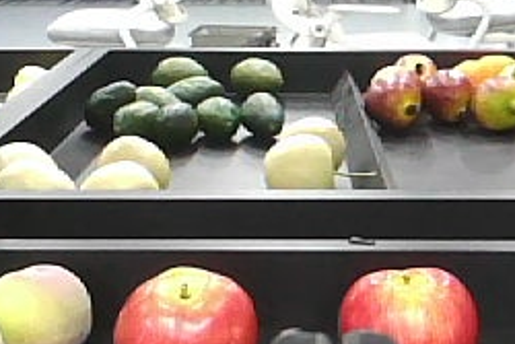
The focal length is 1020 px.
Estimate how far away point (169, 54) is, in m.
1.596
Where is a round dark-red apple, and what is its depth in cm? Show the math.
Pixel: (184, 330)
Edge pixels: (114, 335), (258, 335)
Size in the image = 258 − 114 = 144 px
Physical size ≈ 9.7 cm
Distance from the camera = focal length × physical size / size in the image = 1020 × 9.7 / 144 = 68.7 cm
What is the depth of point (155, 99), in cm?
134.5
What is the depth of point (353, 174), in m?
1.099
